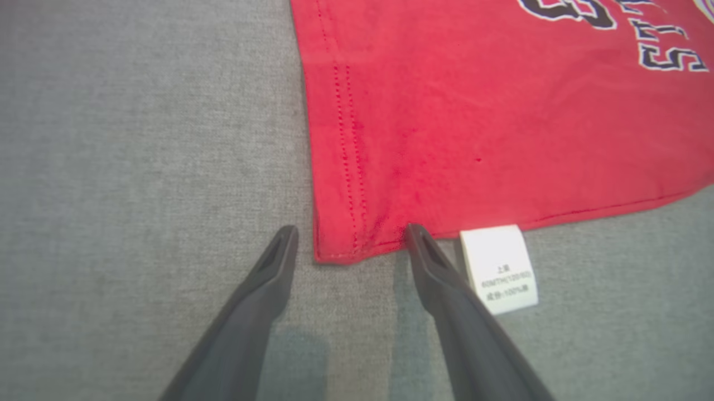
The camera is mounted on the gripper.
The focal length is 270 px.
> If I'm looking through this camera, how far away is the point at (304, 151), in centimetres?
11.4
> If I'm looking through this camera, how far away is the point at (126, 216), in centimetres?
9.5
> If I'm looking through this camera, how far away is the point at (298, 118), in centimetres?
11.7
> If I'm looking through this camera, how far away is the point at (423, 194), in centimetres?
11.4
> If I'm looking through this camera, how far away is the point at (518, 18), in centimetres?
16.0
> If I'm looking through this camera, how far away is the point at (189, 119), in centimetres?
10.9
